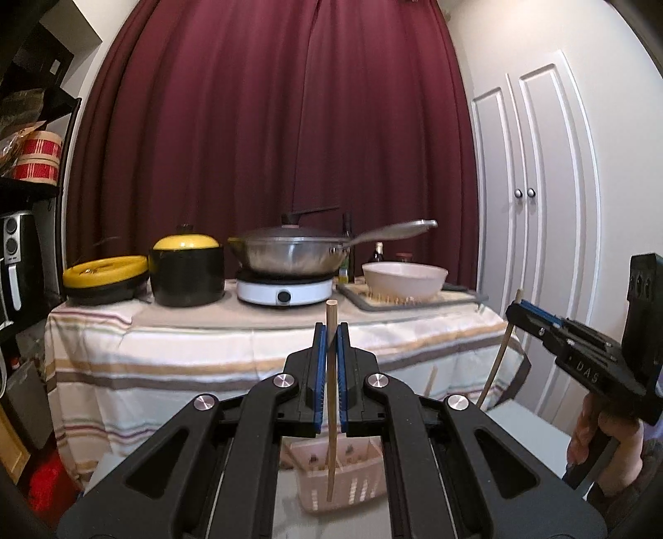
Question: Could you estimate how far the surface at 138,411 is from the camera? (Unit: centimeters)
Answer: 37.2cm.

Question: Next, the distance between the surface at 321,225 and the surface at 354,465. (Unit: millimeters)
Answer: 811mm.

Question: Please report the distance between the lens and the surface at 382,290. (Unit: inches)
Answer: 24.7in.

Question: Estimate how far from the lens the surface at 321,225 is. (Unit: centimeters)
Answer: 95.2cm.

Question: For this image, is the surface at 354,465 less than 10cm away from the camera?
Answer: No.

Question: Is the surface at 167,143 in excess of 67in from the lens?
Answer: No.

